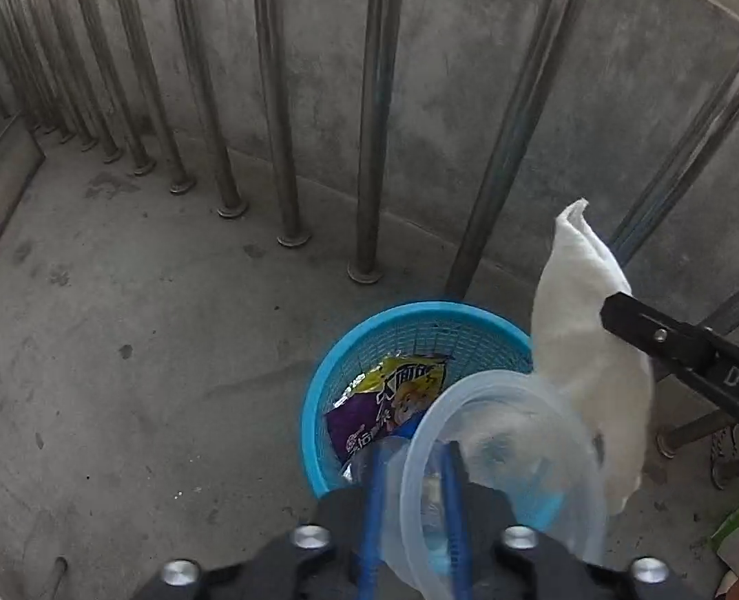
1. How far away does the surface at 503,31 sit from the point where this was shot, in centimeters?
37 cm
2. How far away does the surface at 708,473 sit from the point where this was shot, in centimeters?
48 cm
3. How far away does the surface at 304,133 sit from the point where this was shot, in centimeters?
68 cm
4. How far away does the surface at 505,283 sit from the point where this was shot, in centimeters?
64 cm
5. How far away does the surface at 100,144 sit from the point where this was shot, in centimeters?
85 cm
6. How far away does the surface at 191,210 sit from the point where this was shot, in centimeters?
72 cm
